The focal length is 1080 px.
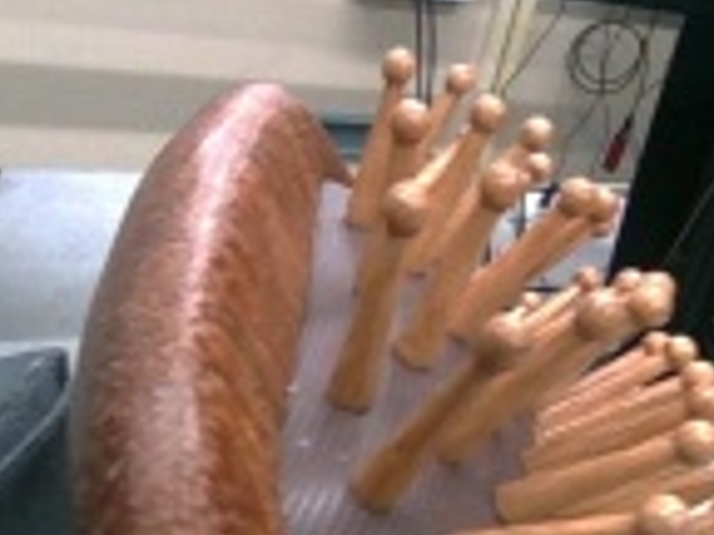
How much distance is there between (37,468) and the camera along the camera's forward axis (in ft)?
0.266

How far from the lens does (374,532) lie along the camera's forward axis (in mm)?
62

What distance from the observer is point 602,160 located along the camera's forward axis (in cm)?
170.3

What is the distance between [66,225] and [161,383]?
1.917 m

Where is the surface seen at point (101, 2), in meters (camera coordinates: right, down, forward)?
(-0.291, -0.302, 1.264)

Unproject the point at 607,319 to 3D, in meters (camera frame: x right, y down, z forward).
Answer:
(0.015, 0.003, 0.064)

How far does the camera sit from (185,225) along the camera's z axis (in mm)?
63

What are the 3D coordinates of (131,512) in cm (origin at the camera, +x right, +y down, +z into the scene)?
(-1.1, 1.2, 5.1)

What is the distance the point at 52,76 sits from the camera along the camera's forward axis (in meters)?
1.291

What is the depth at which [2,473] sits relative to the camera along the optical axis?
0.076 metres

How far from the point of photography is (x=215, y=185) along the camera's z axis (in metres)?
0.067

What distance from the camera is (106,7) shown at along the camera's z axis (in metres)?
1.268

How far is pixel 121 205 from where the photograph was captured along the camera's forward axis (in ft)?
6.644
